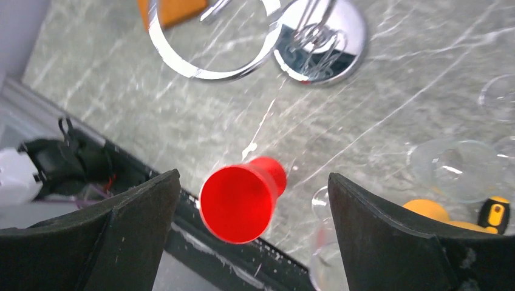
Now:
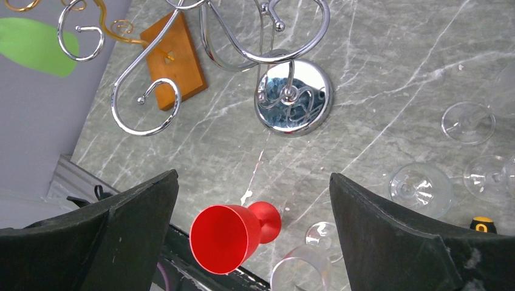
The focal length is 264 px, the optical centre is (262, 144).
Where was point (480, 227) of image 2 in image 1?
[497, 207]
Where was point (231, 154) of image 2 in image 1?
[234, 100]
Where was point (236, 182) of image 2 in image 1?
[238, 132]
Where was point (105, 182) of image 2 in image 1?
[72, 115]
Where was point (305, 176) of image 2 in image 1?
[320, 134]
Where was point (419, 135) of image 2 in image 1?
[453, 105]
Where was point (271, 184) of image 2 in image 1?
[280, 139]
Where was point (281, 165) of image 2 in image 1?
[294, 119]
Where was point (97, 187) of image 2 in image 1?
[63, 121]
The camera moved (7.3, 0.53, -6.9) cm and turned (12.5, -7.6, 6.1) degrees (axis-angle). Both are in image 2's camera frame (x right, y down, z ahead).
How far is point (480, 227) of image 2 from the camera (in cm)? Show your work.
Match in image 1: (497, 207)
Lens distortion: small
With the camera's turn undone = (497, 207) rotated by (-12.5, 7.6, -6.1) degrees = (602, 253)
Shift in x = 602 - 480 = 122 px
Pixels from centre = 602 - 262 = 340 px
Depth = (focal length * move right - pixels from centre * move ahead) / shift = (264 * 7.3 - 340 * (-6.9)) / 122 = (1927.2 - (-2346)) / 122 = 4273.2 / 122 = 35.0 cm
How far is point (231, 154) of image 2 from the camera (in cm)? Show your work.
Match in image 1: (234, 100)
Lens distortion: small
With the camera's turn undone = (234, 100) rotated by (-12.5, 7.6, -6.1) degrees = (268, 159)
Shift in x = 268 - 231 = 37 px
Pixels from centre = 268 - 262 = 6 px
Depth = (focal length * move right - pixels from centre * move ahead) / shift = (264 * 7.3 - 6 * (-6.9)) / 37 = (1927.2 - (-41.4)) / 37 = 1968.6 / 37 = 53.2 cm
